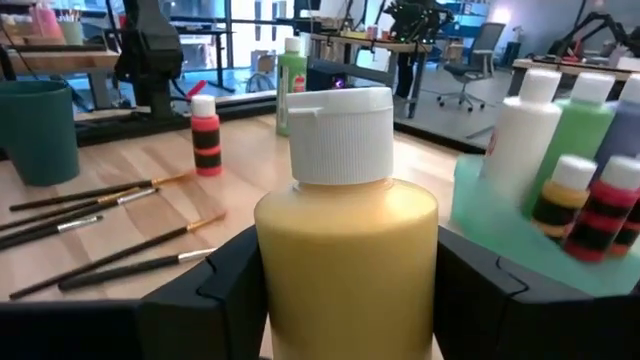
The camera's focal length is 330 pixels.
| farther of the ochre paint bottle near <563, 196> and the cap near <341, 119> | the ochre paint bottle |
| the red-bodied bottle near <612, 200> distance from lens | 0.28 m |
